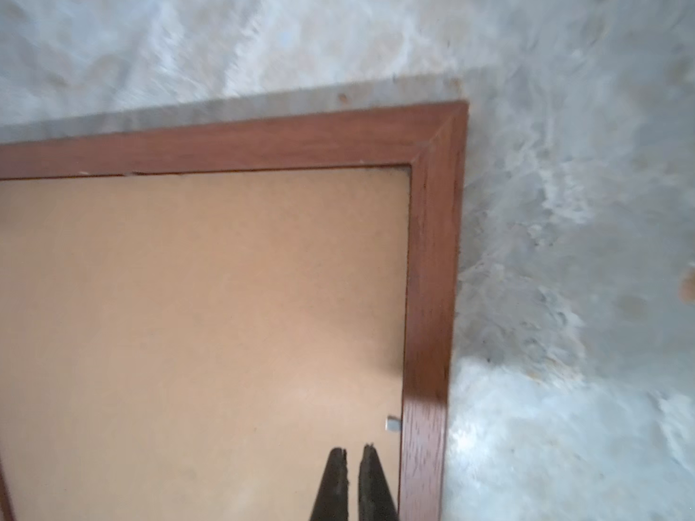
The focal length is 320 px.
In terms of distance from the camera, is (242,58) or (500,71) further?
(242,58)

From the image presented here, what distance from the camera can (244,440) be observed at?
0.15 metres

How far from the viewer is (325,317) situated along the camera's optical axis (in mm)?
125

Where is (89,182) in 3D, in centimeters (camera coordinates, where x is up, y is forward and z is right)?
(3.4, 15.7, -12.0)

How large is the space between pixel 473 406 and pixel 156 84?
0.608 ft

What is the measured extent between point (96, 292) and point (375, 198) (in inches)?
5.92

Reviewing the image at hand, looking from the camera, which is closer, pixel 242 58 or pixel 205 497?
pixel 242 58

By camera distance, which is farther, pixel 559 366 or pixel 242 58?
pixel 242 58

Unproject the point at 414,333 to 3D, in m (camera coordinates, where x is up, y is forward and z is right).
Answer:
(-0.024, 0.107, 0.023)

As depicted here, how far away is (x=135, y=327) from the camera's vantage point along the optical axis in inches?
6.28

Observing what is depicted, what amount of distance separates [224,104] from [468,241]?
0.11 metres

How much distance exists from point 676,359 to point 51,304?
278 millimetres

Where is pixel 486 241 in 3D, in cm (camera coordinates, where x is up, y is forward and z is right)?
(0.6, 10.8, 4.8)

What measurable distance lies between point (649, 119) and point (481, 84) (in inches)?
1.86

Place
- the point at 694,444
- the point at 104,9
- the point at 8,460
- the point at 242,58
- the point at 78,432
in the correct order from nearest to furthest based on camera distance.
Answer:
the point at 694,444, the point at 242,58, the point at 104,9, the point at 78,432, the point at 8,460

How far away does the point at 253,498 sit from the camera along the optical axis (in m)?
0.15

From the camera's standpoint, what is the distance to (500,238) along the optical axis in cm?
10.6

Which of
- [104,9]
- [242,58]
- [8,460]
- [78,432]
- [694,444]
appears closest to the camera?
[694,444]

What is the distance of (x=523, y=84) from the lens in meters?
0.10

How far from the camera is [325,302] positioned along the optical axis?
0.407 ft

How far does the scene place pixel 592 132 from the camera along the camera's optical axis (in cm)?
9.4

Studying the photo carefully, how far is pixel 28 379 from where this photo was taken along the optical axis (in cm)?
20.4

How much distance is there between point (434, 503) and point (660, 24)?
0.16 meters
